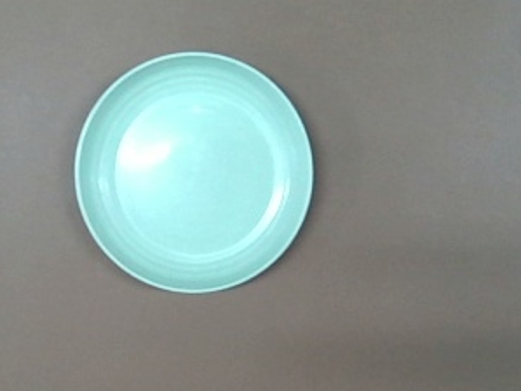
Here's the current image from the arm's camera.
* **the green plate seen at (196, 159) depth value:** 58.6 centimetres.
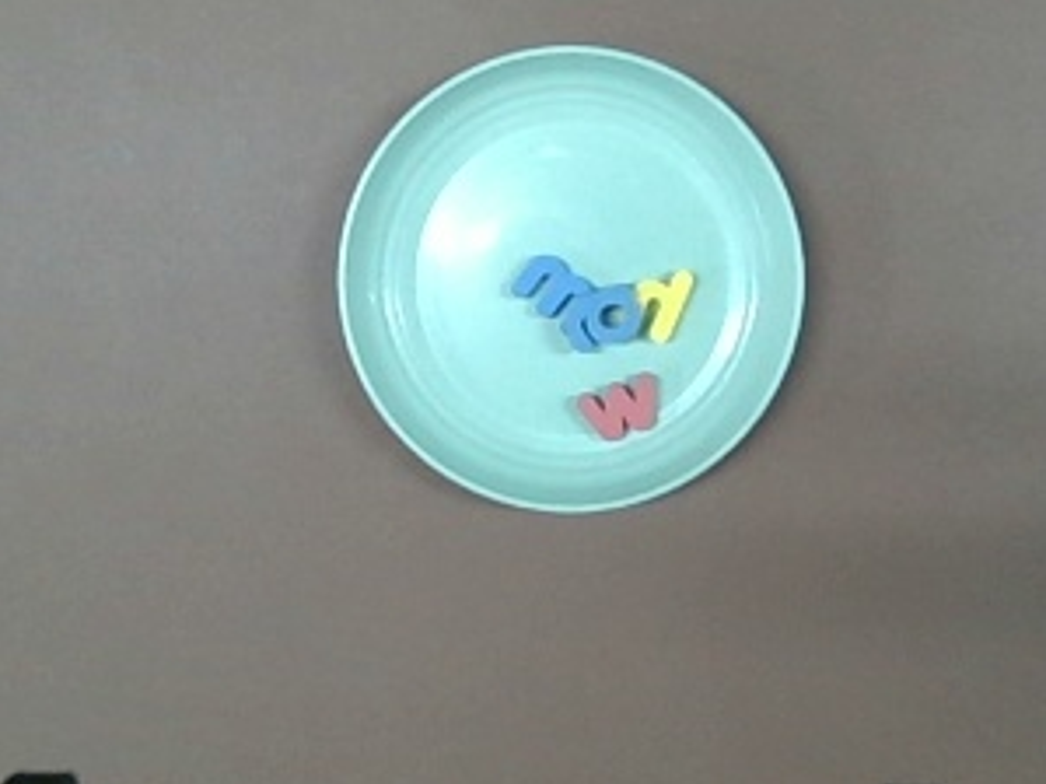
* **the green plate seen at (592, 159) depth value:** 60.0 centimetres.
